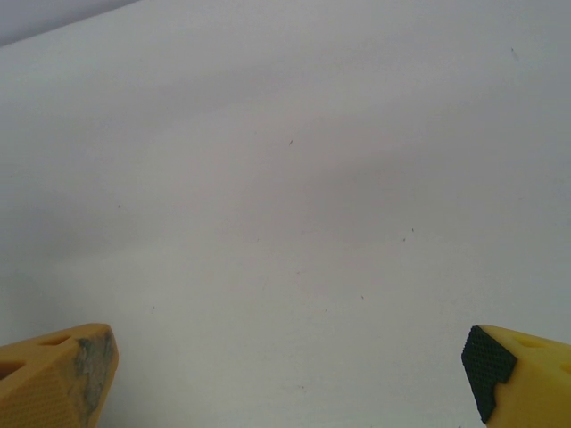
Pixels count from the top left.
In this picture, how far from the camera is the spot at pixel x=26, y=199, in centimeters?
Its depth is about 36.7cm.

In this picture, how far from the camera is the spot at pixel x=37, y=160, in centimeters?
Its depth is about 38.5cm.

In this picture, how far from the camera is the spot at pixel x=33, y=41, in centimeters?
Its depth is about 46.9cm.

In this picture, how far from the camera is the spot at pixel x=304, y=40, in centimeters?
Its depth is about 35.8cm.

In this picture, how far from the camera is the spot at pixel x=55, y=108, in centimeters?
Its depth is about 41.0cm.

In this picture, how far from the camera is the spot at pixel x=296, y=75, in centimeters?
Its depth is about 34.4cm.

